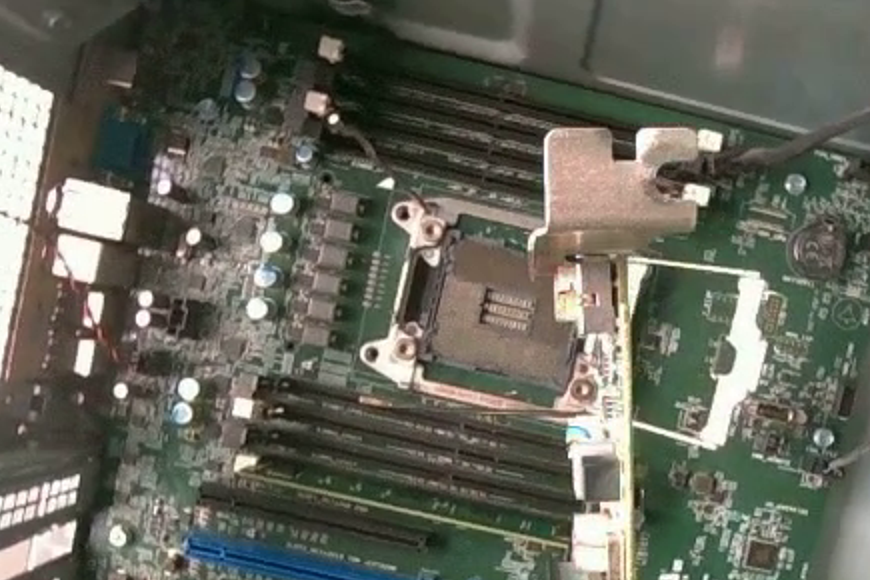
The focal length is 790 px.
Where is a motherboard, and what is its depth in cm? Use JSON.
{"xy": [377, 423], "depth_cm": 30.6}
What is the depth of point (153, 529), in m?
0.310
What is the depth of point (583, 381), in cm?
30.6
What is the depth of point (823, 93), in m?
0.260
